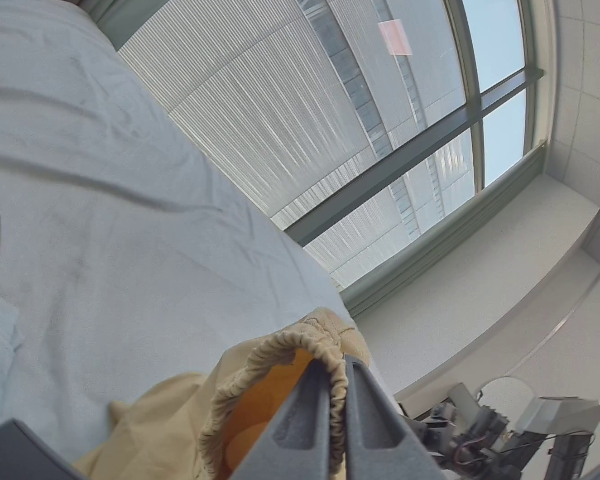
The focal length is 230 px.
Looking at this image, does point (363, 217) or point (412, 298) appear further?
point (412, 298)

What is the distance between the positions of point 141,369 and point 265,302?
39.3 centimetres

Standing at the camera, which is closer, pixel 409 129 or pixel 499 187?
pixel 409 129

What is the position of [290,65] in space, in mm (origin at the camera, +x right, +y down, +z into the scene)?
(-65, -799, 930)

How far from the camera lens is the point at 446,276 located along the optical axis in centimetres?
181.4

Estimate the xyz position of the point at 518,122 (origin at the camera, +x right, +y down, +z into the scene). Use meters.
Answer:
(2.004, -1.113, 1.467)

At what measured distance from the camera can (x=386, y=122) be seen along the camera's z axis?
4.103 ft

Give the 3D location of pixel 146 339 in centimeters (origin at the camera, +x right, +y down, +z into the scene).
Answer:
(-20.1, 12.7, 26.4)

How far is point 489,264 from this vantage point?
164.4 cm

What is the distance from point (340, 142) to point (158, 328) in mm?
1247

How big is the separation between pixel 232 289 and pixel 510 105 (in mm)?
2427

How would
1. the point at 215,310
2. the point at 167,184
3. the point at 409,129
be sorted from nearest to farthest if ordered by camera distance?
the point at 215,310
the point at 167,184
the point at 409,129

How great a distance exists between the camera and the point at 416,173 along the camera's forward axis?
1.462 meters

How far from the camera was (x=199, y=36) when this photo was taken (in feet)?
2.413

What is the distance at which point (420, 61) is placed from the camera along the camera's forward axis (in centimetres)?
105.0

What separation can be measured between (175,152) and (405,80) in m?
1.267

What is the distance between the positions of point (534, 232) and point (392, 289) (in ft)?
4.848

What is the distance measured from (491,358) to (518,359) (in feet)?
0.972

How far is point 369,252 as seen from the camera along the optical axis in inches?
69.86

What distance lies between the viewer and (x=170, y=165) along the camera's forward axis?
1.965ft

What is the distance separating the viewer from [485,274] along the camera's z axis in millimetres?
1630

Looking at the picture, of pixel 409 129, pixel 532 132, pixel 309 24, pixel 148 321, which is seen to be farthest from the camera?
pixel 532 132
